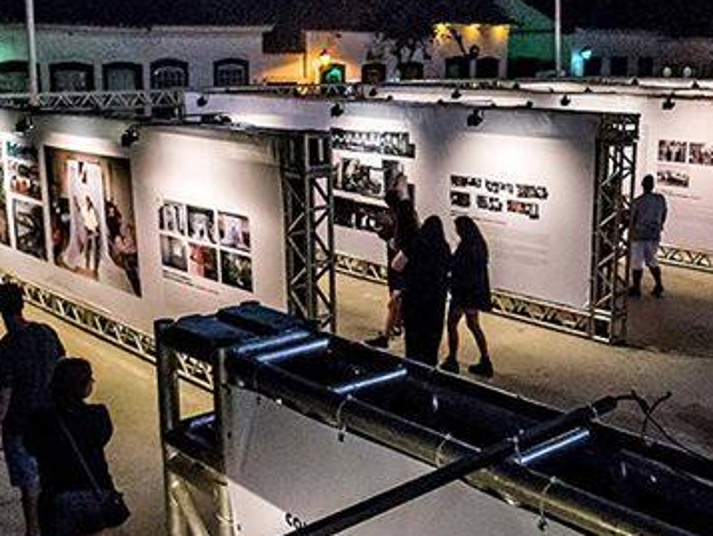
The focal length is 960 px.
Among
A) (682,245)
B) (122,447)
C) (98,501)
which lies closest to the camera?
(98,501)

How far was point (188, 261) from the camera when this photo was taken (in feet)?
35.7

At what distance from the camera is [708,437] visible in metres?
9.61

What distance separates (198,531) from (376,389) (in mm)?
1076

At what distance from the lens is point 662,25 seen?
43671 millimetres

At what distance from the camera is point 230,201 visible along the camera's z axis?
10192mm

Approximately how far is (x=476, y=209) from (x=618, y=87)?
7369 millimetres

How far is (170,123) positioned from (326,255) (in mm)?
2481

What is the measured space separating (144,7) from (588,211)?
19.1m

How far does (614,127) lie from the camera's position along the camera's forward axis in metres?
12.0

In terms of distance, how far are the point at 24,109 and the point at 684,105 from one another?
10.8 metres

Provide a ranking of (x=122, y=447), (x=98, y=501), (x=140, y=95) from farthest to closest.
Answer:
(x=140, y=95) → (x=122, y=447) → (x=98, y=501)

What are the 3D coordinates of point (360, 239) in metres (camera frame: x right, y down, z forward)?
(0.07, -0.50, 16.30)

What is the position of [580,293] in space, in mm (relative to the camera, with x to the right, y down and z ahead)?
(3017, 335, 12830)

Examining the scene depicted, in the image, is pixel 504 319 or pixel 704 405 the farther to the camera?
pixel 504 319

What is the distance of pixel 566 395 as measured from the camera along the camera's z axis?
35.5 feet

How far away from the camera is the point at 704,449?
9.28 metres

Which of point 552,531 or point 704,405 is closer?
point 552,531

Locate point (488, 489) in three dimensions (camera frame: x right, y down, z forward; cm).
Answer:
(39, 65, 282)

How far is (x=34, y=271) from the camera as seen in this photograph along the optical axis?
13928 mm

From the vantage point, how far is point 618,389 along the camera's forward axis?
11.0 m

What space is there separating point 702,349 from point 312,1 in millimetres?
22885

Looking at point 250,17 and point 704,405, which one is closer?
point 704,405
